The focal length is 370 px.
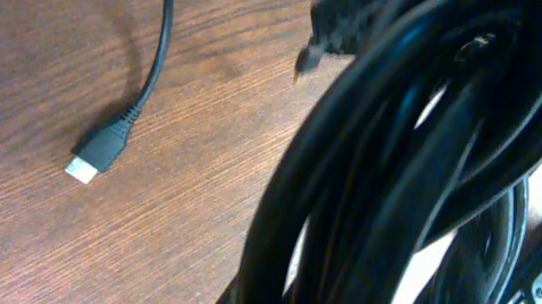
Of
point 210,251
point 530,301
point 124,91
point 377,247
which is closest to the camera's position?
point 377,247

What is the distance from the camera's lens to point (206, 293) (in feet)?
0.84

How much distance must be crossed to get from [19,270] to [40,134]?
0.246ft

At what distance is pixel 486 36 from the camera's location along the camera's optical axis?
0.07 meters

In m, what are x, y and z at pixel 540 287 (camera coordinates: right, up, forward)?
(0.280, -0.142, 0.360)

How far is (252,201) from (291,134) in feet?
0.19

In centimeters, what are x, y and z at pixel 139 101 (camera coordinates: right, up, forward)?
(-8.2, 3.2, 23.8)

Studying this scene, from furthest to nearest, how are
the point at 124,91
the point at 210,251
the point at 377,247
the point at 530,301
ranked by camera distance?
the point at 530,301 > the point at 210,251 > the point at 124,91 > the point at 377,247

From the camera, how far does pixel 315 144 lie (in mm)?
67

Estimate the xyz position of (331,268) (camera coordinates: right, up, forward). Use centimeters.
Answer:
(1.1, -2.1, 6.7)

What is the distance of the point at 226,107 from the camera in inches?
10.24

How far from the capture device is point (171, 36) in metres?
0.24

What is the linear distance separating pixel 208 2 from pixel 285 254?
0.741 feet

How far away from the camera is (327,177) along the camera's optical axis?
6.7cm

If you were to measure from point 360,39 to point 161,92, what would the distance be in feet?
0.57

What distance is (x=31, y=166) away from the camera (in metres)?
0.22

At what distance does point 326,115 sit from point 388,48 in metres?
0.02

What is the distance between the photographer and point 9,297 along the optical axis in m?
0.21

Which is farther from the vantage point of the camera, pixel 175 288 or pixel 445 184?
pixel 175 288

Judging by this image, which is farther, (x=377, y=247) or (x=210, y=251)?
(x=210, y=251)

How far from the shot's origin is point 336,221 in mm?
67

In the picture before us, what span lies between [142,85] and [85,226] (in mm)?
90

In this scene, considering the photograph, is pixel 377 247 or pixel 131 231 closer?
pixel 377 247
